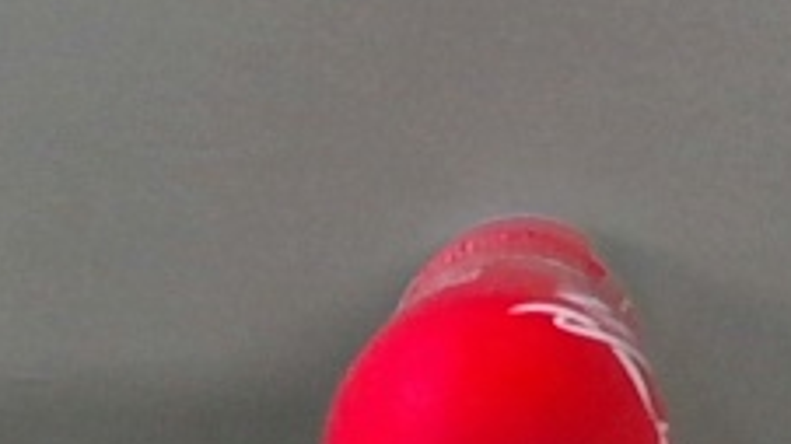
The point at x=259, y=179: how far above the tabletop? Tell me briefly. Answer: It's 0.0 cm up.
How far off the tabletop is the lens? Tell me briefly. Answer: The camera is at 30.1 cm.
